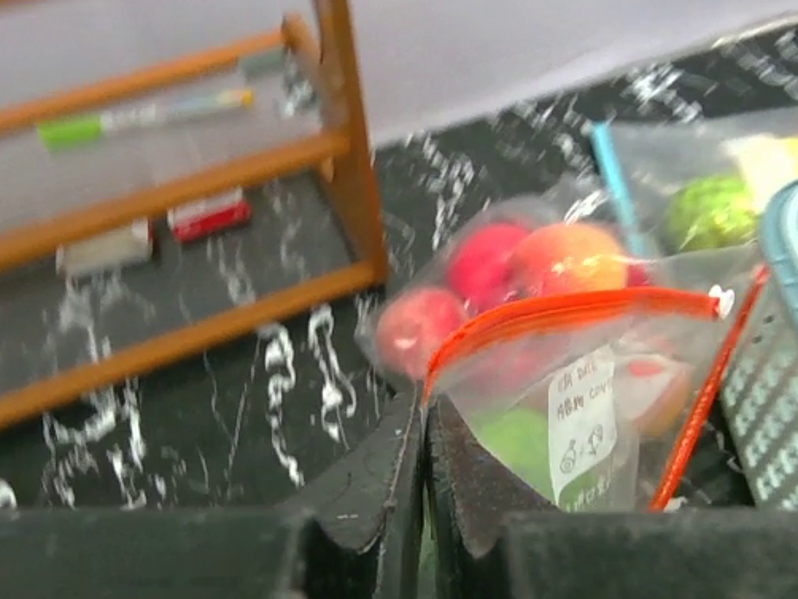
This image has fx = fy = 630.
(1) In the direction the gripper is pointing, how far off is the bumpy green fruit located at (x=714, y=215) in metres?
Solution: 0.284 m
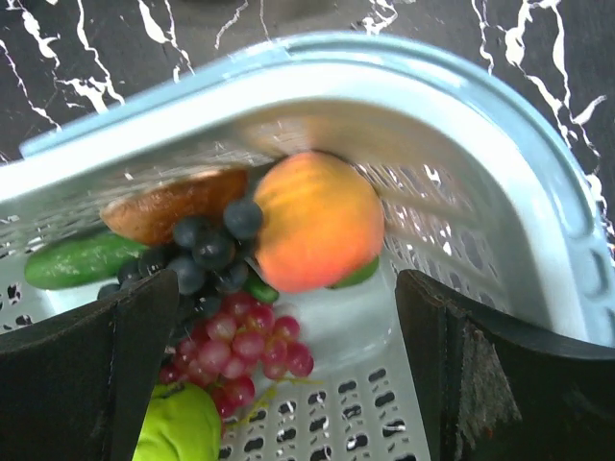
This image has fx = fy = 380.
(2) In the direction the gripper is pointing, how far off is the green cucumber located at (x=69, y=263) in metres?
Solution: 0.044 m
